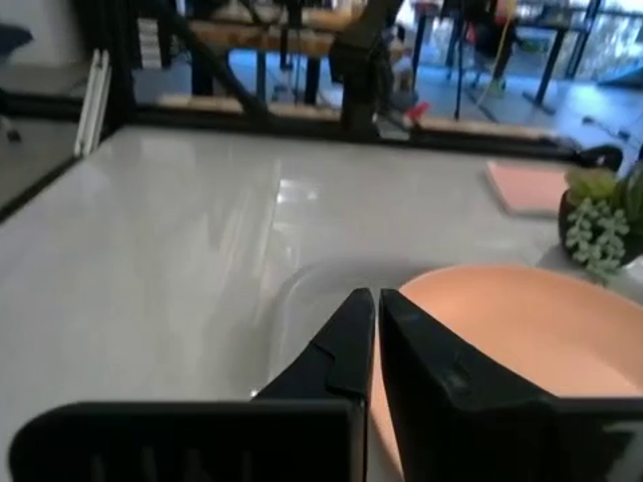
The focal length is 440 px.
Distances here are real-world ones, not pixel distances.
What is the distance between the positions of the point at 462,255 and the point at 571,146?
1.352 ft

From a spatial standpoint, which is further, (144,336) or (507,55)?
(507,55)

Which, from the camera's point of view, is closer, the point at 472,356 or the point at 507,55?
the point at 472,356

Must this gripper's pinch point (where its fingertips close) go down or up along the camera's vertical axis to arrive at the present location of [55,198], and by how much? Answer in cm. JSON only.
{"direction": "up", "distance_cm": 6.3}

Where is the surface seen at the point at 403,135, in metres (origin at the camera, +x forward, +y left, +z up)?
(0.676, -0.130, 0.165)

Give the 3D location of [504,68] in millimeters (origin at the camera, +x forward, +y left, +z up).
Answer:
(3657, -1581, 1486)

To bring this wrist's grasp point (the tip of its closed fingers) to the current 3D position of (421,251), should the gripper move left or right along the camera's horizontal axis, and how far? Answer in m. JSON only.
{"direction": "right", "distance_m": 0.085}

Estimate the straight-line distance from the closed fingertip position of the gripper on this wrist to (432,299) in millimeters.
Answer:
237

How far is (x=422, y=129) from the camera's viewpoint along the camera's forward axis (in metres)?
0.695

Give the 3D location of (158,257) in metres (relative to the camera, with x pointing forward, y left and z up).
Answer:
(0.401, 0.146, -0.015)

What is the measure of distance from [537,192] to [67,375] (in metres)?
0.543

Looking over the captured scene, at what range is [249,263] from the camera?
1.320ft

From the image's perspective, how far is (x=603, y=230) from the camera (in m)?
0.388

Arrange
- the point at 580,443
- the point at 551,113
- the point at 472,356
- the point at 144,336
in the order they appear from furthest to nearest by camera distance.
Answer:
1. the point at 551,113
2. the point at 144,336
3. the point at 472,356
4. the point at 580,443

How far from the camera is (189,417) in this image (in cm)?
3.5

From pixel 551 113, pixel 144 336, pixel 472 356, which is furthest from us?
pixel 551 113

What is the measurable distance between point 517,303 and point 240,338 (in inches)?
8.75

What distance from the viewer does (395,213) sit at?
0.496m

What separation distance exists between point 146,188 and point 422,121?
47.2 centimetres

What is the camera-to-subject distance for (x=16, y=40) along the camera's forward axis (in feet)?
9.236

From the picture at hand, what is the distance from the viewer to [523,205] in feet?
1.706

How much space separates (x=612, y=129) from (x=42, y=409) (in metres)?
3.951

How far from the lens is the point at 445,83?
3785mm

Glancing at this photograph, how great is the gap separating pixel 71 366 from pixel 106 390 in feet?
0.113

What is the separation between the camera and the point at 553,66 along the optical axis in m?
3.850

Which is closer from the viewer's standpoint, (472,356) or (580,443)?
(580,443)

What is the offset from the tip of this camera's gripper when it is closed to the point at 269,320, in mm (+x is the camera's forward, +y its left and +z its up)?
(232, 56, -44)
